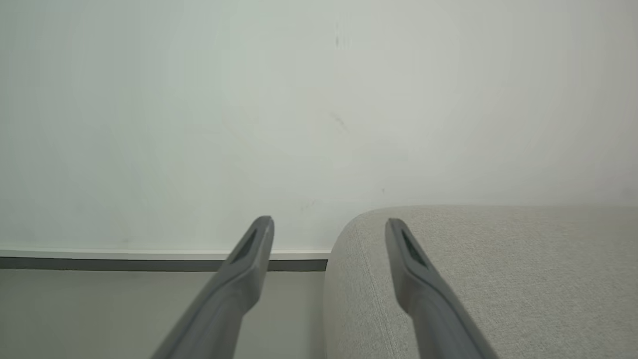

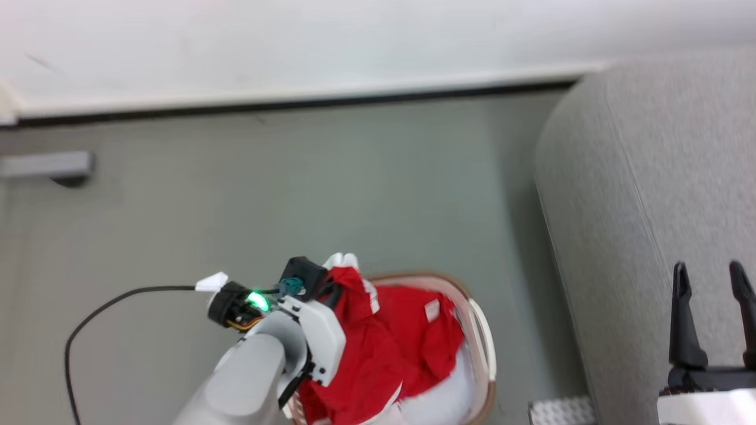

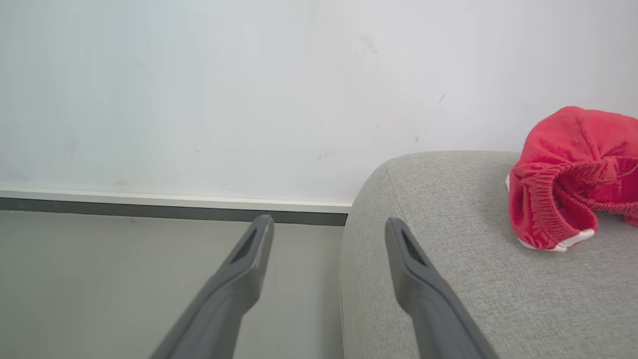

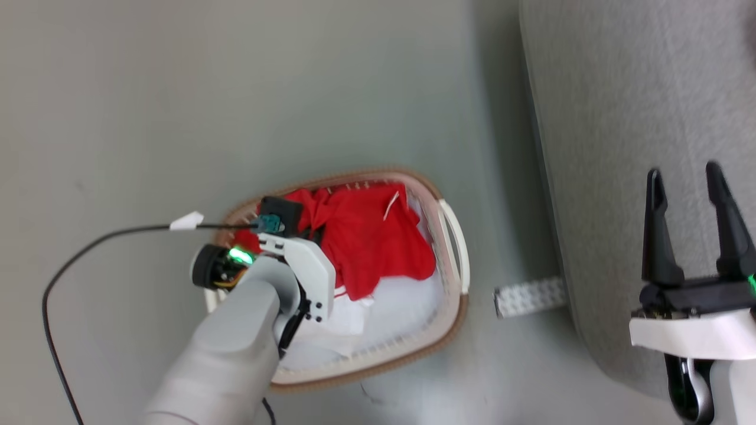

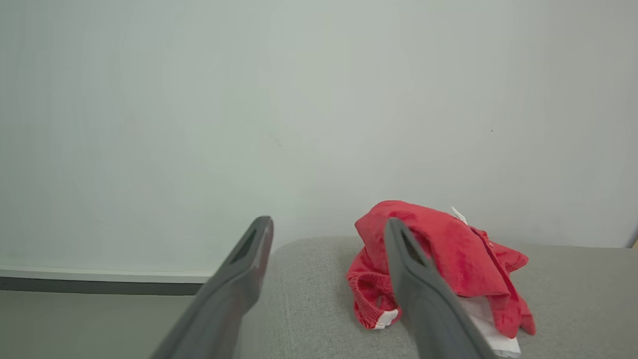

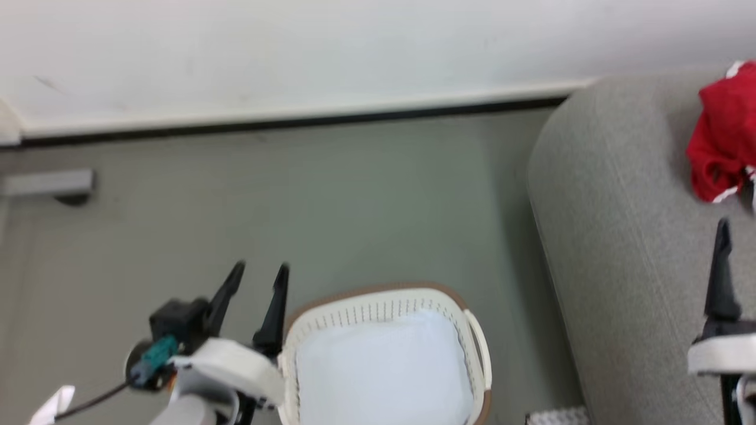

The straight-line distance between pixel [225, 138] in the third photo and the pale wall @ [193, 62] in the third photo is 15.4 cm.
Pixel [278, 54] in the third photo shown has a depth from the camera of 54.6 cm.
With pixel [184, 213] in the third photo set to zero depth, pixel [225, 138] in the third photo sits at -9.8 cm.
